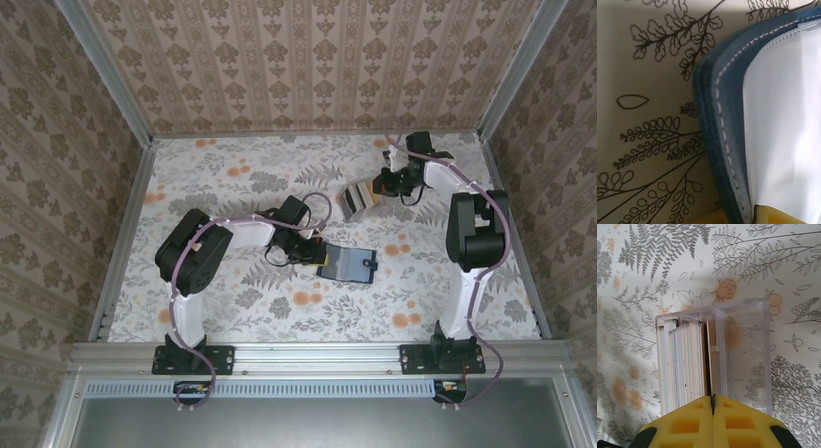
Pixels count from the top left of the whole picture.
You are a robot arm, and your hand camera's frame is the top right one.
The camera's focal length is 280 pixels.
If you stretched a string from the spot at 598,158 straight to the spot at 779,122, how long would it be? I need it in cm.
6 cm
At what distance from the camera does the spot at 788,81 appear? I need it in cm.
9 cm
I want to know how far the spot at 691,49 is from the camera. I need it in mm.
70 mm
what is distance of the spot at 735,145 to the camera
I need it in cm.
7 cm
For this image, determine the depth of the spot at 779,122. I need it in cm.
9 cm
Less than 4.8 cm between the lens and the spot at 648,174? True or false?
false
